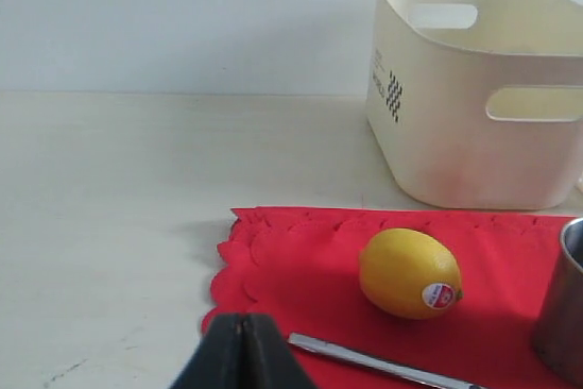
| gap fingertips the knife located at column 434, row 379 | 228 millimeters |
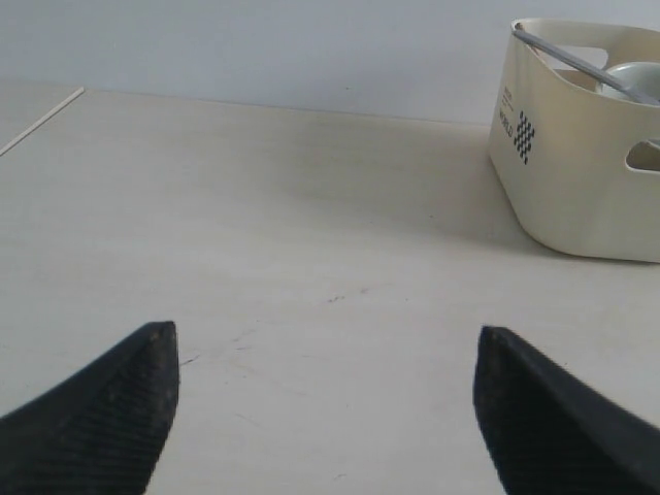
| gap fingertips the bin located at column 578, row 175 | 338 millimeters |
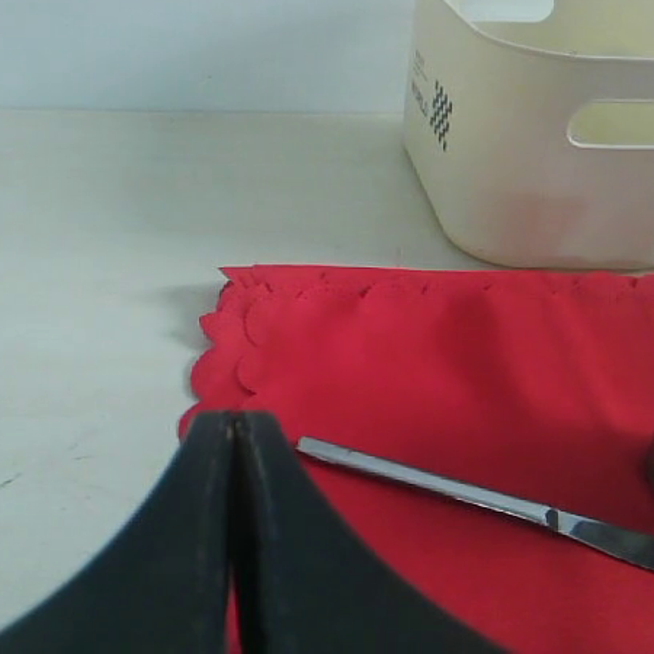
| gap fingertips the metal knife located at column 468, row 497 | 219 millimeters |
